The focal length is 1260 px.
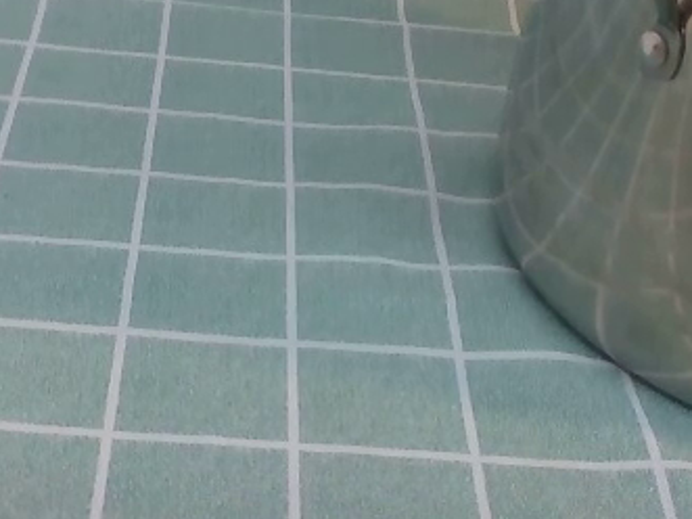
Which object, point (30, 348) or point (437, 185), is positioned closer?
point (30, 348)

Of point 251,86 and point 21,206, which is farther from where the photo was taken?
point 251,86

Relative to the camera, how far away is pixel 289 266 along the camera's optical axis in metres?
0.406

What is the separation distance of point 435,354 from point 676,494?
0.080 meters

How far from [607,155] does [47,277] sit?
171 mm

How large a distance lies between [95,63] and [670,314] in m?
0.252

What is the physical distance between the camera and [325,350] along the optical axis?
375 millimetres

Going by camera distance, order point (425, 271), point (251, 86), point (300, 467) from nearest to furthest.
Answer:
point (300, 467) → point (425, 271) → point (251, 86)

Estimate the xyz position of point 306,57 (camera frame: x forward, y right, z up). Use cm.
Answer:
(52.0, -1.6, 8.2)

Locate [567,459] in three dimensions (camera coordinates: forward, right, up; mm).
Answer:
(351, 62, -56)

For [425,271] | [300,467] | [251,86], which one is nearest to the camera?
[300,467]

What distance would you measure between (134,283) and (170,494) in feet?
0.291

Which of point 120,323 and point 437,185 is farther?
point 437,185

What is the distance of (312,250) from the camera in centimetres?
41.5

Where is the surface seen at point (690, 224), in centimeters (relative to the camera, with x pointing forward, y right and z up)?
(33.6, 9.0, 0.9)

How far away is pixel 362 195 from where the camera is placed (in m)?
0.444

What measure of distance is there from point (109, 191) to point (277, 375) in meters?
0.104

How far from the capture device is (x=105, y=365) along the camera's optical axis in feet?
1.174

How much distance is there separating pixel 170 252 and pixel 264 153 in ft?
0.229

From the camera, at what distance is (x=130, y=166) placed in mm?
441

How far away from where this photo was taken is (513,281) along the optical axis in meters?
0.413

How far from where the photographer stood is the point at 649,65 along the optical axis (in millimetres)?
324

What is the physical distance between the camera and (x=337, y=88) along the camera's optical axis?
0.502 metres
